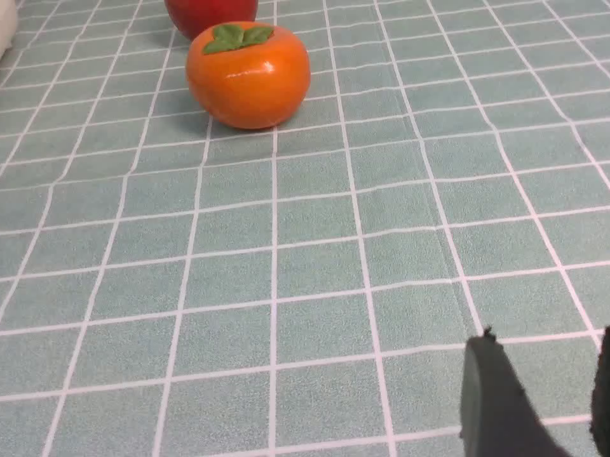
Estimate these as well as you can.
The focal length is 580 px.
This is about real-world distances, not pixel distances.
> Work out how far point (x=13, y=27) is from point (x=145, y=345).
41.5 cm
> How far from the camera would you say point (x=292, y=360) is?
26.5 cm
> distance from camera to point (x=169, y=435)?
24.6 cm
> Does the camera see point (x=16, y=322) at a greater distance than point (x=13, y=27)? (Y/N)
N
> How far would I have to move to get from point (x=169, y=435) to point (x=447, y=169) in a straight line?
22.0 cm
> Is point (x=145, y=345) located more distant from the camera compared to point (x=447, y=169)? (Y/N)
N
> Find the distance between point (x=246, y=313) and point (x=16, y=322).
12.2 cm
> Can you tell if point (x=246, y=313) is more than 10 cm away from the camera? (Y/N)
Y
